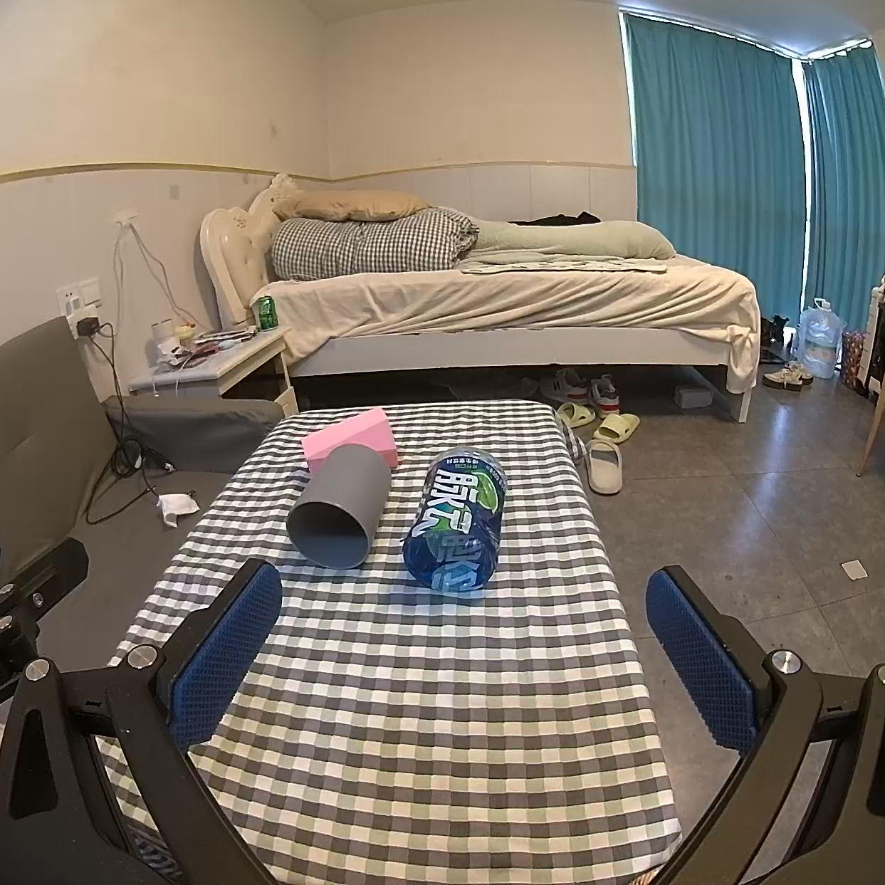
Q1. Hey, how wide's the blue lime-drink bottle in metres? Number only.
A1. 0.060

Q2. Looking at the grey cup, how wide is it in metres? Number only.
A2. 0.064

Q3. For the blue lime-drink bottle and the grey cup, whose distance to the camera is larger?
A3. grey cup

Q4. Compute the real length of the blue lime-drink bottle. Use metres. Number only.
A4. 0.116

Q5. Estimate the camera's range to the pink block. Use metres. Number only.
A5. 0.453

